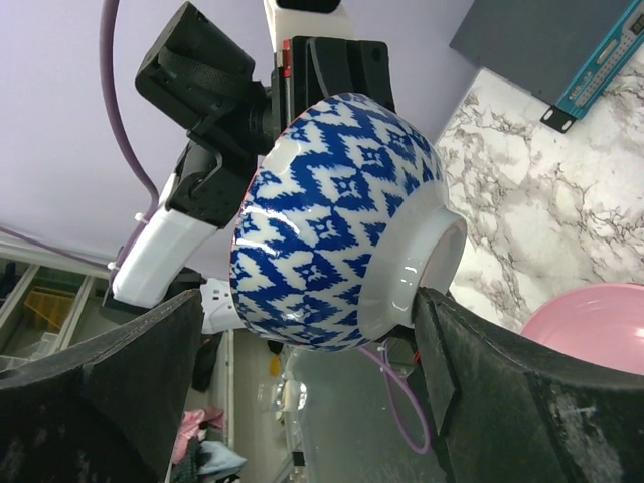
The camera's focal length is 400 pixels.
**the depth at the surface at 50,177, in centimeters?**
Approx. 66.7 cm

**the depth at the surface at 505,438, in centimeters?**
Approx. 7.7 cm

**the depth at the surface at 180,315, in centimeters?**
Approx. 12.5 cm

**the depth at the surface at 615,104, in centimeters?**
Approx. 41.3 cm

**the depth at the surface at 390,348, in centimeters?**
Approx. 67.4 cm

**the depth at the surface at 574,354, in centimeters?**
Approx. 34.2 cm

